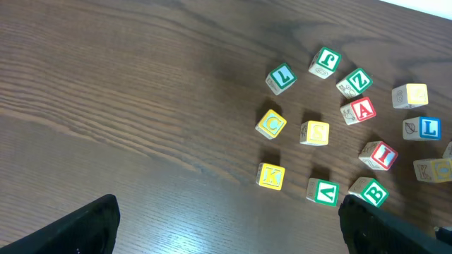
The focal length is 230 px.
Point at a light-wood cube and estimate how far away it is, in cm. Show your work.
Position in the image: (410, 94)
Opposite edges: (409, 84), (409, 108)
Apparent size = 108 - 84 = 24 px
True size: about 3.5 cm
Distance from the camera = focal length * true size / apparent size = 230 * 3.5 / 24 = 33.5 cm
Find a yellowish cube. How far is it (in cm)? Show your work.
Position in the image: (270, 125)
Opposite edges: (263, 134), (279, 115)
Apparent size = sqrt((279 - 263)^2 + (134 - 115)^2) = 25 px
True size: about 3.4 cm
Distance from the camera = focal length * true size / apparent size = 230 * 3.4 / 25 = 31.3 cm
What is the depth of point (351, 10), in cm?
37.6
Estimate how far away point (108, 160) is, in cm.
33.0
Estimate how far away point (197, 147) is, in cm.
33.7
